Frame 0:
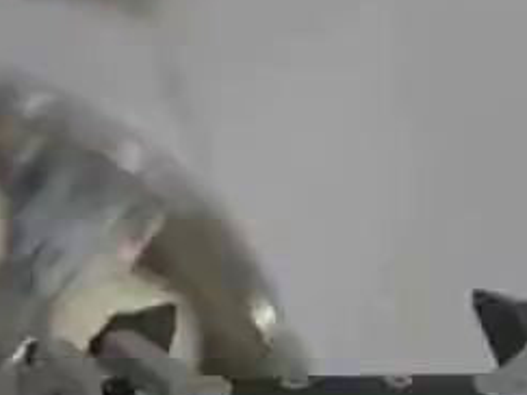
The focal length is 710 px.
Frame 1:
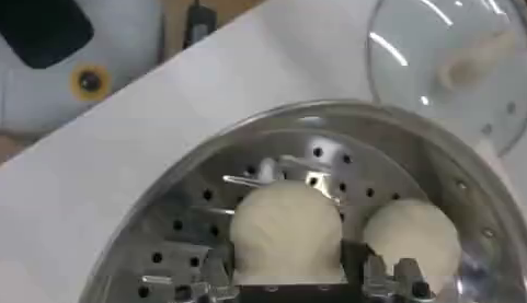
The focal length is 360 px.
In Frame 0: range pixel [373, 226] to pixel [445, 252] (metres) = 0.07
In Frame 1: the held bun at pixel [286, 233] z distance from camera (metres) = 0.19
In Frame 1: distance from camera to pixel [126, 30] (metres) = 0.87
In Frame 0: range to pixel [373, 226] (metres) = 0.59
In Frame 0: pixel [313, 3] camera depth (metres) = 0.66
